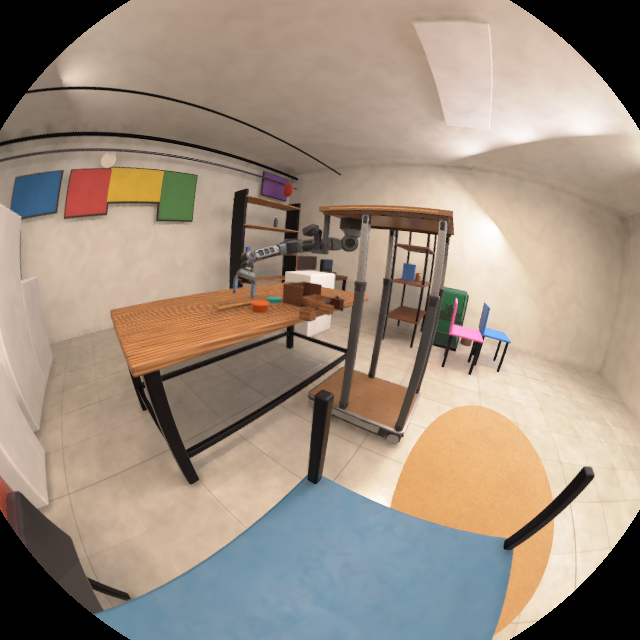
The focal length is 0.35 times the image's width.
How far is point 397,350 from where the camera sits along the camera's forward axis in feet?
9.263

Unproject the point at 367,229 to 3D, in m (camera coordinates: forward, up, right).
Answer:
(1.107, 0.481, 0.252)

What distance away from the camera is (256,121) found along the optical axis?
2.324 m

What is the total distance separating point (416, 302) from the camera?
403.5 centimetres

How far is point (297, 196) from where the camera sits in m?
5.044

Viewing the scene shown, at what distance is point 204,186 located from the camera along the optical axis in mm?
3295

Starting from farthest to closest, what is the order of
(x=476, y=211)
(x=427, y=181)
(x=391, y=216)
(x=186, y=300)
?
(x=427, y=181)
(x=476, y=211)
(x=186, y=300)
(x=391, y=216)

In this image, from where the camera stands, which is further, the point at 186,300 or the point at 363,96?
the point at 363,96

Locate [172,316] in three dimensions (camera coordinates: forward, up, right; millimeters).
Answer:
(1020, 19, -788)

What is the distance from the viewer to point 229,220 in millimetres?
4009

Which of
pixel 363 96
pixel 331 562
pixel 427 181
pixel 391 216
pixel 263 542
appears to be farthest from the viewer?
pixel 427 181

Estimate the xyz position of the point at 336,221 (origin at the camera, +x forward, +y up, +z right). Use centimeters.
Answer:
(462.4, 217.8, 36.5)

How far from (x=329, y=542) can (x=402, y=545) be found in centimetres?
12.6

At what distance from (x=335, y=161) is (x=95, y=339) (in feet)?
17.699

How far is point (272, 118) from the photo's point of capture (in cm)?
227.5

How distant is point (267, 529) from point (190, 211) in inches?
167.27

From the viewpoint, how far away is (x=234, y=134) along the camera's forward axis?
2.652 metres

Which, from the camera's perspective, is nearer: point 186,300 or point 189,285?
point 186,300

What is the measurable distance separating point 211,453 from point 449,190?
487.0cm

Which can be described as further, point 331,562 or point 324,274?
point 324,274

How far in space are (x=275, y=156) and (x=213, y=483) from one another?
513.7 centimetres

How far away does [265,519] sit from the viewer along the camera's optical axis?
271 millimetres

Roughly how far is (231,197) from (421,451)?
4958mm
